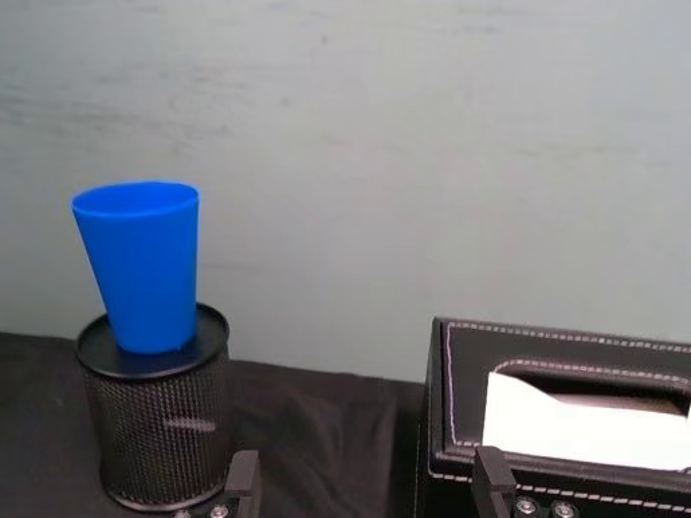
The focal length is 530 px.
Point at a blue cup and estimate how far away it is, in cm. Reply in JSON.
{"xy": [137, 226], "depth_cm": 24.6}
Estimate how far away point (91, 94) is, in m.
0.671
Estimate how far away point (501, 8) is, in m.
0.566
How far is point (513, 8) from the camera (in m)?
0.565
